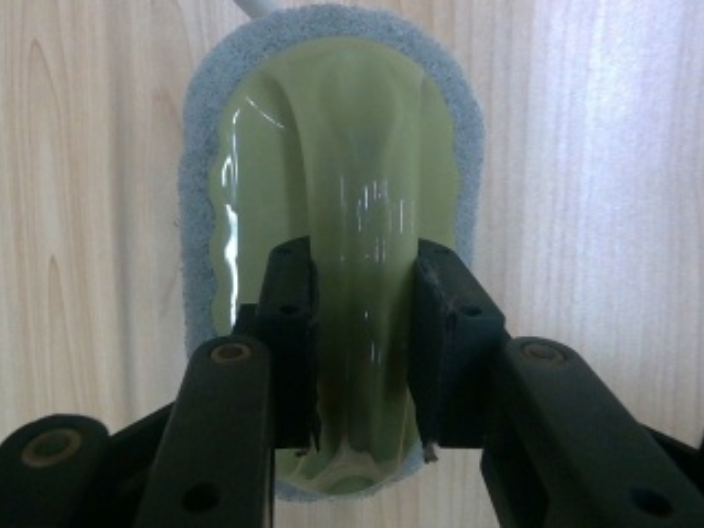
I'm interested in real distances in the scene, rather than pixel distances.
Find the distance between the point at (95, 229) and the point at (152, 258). 3.1 cm
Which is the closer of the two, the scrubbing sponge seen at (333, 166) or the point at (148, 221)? The scrubbing sponge seen at (333, 166)
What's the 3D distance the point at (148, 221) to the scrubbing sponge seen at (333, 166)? 14.5 cm
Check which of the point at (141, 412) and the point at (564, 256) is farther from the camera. The point at (141, 412)
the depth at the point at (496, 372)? 7.7 cm
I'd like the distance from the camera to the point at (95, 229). 21.2 cm
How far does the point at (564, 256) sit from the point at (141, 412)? 20.0 cm
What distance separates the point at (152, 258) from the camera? 21.0 cm
